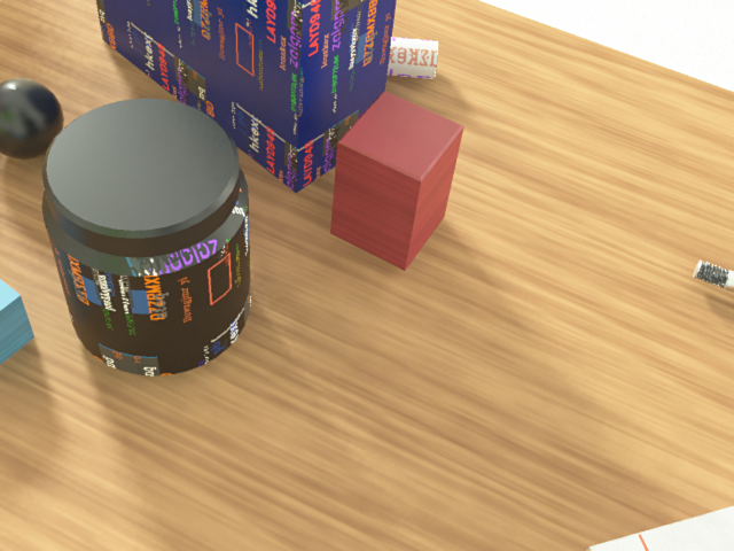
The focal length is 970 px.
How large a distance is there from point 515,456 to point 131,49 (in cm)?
30.4

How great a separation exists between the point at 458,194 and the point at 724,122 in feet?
0.562

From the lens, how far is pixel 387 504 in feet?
1.285

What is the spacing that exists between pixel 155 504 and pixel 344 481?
7.6 cm

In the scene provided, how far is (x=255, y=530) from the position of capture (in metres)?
0.380

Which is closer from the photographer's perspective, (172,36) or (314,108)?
(314,108)

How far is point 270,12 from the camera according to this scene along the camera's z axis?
419 mm

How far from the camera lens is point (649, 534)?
348 mm

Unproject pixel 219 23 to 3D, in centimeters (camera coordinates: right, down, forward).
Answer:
(-6.9, -11.8, 45.3)

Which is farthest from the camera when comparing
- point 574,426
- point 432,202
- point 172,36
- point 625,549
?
point 172,36

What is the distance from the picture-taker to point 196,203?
0.356 m

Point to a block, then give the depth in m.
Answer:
(393, 178), 0.424 m

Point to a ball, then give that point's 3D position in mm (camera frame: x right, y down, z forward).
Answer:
[28,118], at (-162, -75, 463)

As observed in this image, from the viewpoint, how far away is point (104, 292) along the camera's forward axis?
36.8 centimetres

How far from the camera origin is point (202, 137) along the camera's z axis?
37.7 cm

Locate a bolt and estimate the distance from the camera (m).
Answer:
(715, 276), 0.465 m

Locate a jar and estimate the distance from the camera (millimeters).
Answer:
[149, 234], 346 millimeters

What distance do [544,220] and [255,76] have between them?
0.162 meters

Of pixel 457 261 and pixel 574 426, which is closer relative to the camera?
pixel 574 426

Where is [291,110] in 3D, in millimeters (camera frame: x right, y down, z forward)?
(-35, -77, 451)

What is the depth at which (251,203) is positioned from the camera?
0.485 m
